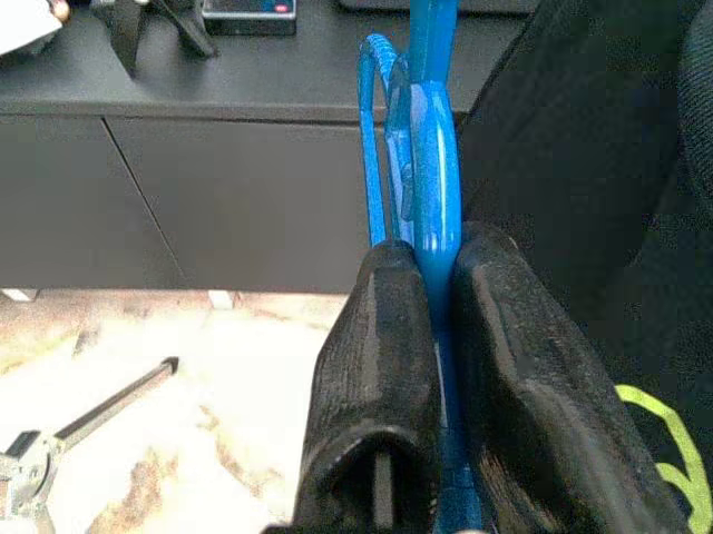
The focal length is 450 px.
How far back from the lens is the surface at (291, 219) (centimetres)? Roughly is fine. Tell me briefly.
The surface at (291, 219) lies at roughly 58 centimetres from the camera.
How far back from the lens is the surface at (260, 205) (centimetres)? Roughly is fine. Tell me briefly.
The surface at (260, 205) lies at roughly 55 centimetres from the camera.
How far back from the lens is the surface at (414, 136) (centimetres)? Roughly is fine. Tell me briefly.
The surface at (414, 136) lies at roughly 8 centimetres from the camera.
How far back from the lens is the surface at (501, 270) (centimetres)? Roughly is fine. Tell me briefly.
The surface at (501, 270) lies at roughly 7 centimetres from the camera.
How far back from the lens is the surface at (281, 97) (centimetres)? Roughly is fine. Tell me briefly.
The surface at (281, 97) lies at roughly 43 centimetres from the camera.
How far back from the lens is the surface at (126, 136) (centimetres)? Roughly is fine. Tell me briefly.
The surface at (126, 136) lies at roughly 45 centimetres from the camera.
